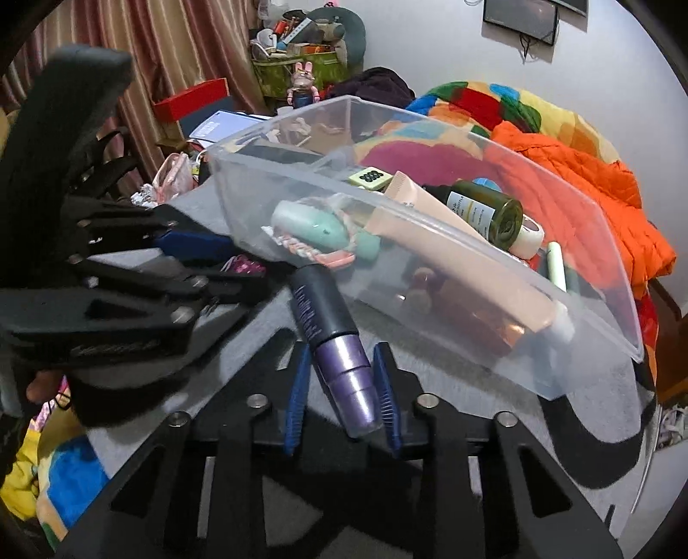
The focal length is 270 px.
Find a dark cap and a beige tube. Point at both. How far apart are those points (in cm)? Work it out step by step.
Dark cap: pixel (331, 318), depth ≈ 12.1 cm
Beige tube: pixel (450, 244), depth ≈ 9.0 cm
Gap in the image plane ≈ 5.3 cm
Depth gap = 12.1 - 9.0 = 3.1 cm
Straight-line distance = sqrt(gap in the image plane^2 + depth gap^2) = sqrt(5.3^2 + 3.1^2) = 6.1 cm
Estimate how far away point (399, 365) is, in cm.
13.3
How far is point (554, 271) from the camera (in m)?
0.164
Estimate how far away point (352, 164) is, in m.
0.257
